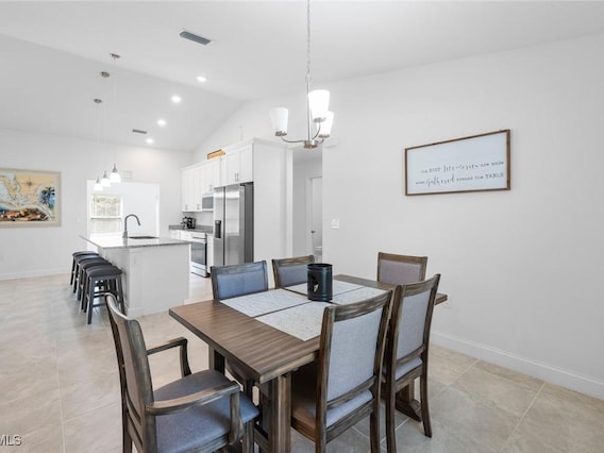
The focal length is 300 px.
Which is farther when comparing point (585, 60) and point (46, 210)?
point (46, 210)

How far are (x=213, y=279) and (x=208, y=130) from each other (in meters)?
5.27

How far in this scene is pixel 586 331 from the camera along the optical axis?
231 centimetres

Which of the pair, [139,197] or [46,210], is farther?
[139,197]

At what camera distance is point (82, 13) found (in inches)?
108

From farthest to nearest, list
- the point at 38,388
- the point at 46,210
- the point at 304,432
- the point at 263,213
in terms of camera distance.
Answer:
the point at 46,210 → the point at 263,213 → the point at 38,388 → the point at 304,432

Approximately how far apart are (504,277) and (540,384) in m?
0.84

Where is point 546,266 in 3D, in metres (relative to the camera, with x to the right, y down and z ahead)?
(1.94, 0.32, 2.46)

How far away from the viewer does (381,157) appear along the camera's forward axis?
3.41 metres

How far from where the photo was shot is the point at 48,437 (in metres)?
1.67

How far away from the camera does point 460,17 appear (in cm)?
229

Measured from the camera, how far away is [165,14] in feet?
8.76

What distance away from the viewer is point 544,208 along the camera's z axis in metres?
2.45

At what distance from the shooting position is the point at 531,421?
1.98 m

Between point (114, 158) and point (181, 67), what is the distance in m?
3.61

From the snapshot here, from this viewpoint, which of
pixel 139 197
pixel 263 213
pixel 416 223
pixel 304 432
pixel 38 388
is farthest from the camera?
pixel 139 197

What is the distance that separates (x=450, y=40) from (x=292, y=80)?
6.48ft

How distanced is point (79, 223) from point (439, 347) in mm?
6799

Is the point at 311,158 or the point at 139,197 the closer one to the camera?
the point at 311,158

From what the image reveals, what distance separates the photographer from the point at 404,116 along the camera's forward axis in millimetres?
3209

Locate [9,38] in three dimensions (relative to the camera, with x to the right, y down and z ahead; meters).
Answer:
(-3.55, -2.27, 3.42)

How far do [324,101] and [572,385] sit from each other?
279 cm

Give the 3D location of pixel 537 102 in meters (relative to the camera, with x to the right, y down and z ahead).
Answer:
(1.87, -0.99, 2.46)
